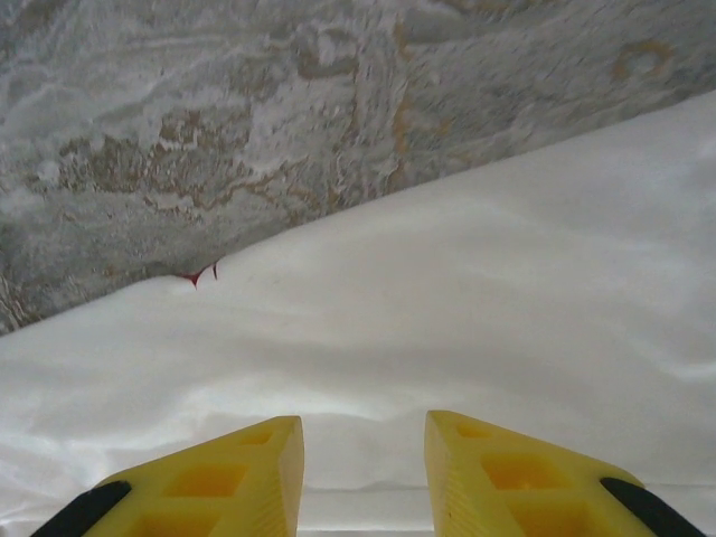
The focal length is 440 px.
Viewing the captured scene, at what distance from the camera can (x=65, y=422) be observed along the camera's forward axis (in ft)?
0.72

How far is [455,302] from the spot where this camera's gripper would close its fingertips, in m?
0.07

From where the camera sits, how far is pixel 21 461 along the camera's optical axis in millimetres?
243

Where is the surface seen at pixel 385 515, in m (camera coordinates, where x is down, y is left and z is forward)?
(0.092, -0.010, 0.162)

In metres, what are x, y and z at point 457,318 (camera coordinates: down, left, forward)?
(0.018, -0.035, 0.156)

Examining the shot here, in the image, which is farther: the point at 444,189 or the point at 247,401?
the point at 247,401

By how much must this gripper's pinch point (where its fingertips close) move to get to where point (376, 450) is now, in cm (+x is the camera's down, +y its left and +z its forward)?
(3.5, -0.6, 7.7)

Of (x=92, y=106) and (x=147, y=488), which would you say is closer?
(x=147, y=488)

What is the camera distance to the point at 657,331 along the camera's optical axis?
13.4 cm

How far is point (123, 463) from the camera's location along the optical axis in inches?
8.26

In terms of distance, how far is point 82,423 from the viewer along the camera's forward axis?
0.22 metres

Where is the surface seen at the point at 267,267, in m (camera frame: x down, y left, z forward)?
(0.000, 0.036, 0.173)

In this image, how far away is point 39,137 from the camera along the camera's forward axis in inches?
8.97

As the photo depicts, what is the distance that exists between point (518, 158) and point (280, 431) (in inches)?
4.43

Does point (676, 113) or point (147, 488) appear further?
point (676, 113)

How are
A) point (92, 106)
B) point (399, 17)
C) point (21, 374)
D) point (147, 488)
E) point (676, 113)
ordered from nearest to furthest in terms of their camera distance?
point (147, 488) → point (676, 113) → point (399, 17) → point (92, 106) → point (21, 374)

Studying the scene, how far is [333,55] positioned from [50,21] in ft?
0.52

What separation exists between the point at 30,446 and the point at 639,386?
28.6 cm

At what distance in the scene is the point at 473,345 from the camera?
15.5cm

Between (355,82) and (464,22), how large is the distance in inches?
1.67

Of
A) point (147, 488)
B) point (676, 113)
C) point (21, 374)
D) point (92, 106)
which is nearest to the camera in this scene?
point (147, 488)

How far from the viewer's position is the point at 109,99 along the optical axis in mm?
207

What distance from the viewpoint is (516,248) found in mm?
146

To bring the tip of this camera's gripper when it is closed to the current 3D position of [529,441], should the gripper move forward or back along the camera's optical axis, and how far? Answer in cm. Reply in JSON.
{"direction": "back", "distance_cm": 1.8}

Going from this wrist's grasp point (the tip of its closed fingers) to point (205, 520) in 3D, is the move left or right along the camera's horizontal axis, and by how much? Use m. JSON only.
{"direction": "left", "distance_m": 0.022}

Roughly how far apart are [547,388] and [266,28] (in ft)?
0.56

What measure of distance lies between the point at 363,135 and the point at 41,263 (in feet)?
0.65
